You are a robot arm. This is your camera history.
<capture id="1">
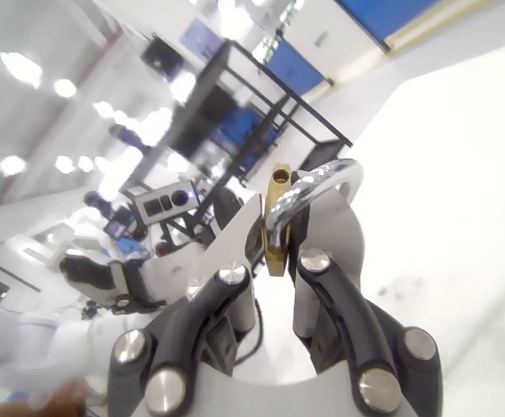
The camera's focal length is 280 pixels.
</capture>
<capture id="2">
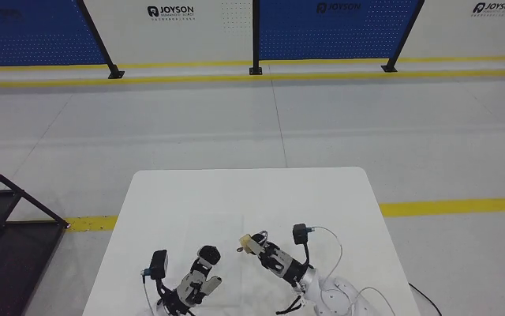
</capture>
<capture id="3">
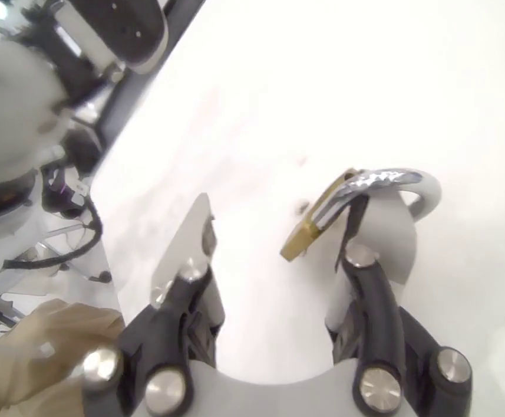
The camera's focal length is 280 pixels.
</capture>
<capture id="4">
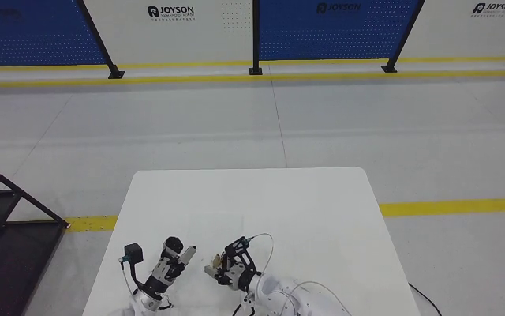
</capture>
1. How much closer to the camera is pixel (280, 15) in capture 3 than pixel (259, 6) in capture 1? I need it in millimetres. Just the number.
4089
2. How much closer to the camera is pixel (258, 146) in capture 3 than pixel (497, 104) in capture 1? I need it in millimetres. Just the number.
97
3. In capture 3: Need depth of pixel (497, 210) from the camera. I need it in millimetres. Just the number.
105
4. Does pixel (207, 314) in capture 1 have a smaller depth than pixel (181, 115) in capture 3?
yes
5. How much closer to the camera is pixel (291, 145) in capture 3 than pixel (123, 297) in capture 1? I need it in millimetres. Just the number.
82
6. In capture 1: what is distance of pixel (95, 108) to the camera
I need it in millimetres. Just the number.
4571
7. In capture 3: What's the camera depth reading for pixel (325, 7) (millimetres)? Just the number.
211
